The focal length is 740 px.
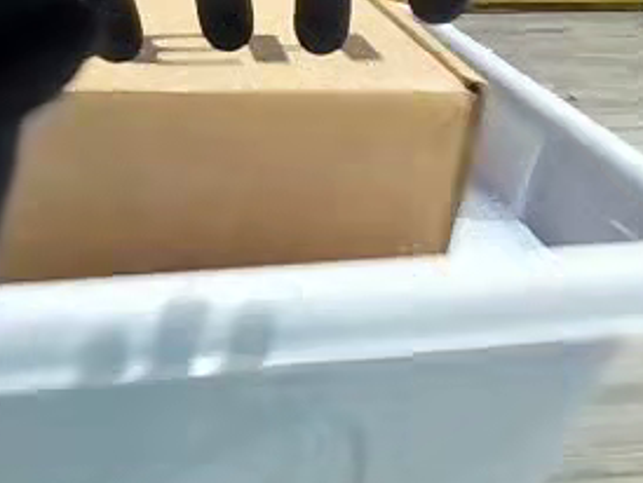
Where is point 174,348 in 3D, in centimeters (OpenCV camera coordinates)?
(-2.7, 2.0, 13.8)

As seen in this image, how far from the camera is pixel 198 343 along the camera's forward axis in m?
0.139

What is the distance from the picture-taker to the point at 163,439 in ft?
0.538

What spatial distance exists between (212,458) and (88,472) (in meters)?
0.027

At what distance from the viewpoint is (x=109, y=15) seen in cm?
13.1

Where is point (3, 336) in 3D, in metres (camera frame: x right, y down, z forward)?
(-0.057, 0.017, 0.130)

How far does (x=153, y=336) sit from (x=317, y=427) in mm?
52

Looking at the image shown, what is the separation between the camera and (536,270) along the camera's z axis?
15.2 cm

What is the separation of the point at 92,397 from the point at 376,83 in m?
0.091

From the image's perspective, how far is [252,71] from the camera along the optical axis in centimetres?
16.6

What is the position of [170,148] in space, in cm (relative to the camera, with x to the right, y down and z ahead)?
(-3.4, -2.1, 16.4)

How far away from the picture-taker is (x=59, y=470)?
6.39 inches

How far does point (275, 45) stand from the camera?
0.179 meters

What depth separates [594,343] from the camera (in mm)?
168

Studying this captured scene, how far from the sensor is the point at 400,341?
0.147m

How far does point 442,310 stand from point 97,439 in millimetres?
77
